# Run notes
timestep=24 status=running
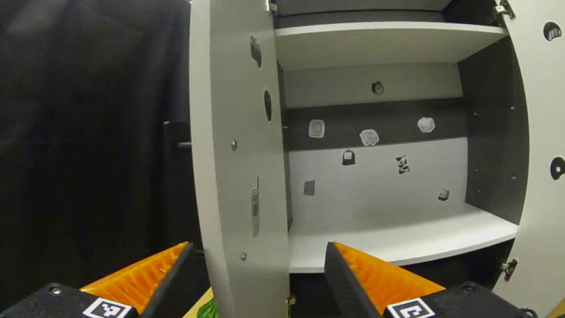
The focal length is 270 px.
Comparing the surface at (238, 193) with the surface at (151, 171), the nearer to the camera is the surface at (238, 193).
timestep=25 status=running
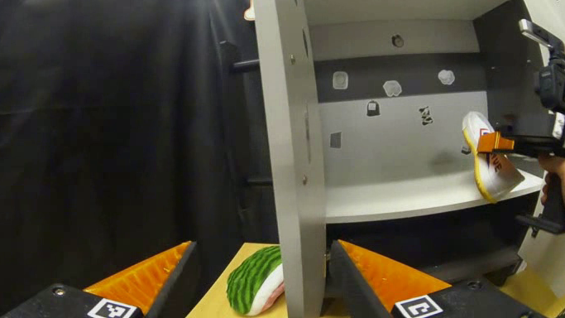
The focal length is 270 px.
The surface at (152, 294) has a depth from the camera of 9 centimeters.
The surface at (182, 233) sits 77 centimeters from the camera.
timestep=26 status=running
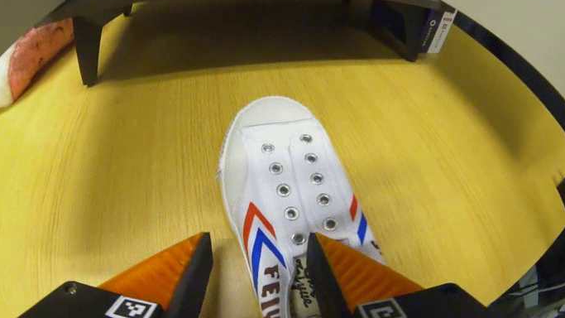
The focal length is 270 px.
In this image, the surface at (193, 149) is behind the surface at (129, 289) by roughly 13 centimeters.
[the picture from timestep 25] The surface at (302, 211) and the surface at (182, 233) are 70 centimeters apart.
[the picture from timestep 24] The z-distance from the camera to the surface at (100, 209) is 52 centimeters.
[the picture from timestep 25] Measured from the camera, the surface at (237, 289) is 62 centimeters away.
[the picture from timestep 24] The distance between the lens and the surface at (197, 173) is 15 centimeters.
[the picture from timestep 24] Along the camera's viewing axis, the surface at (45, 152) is 37 centimeters out.
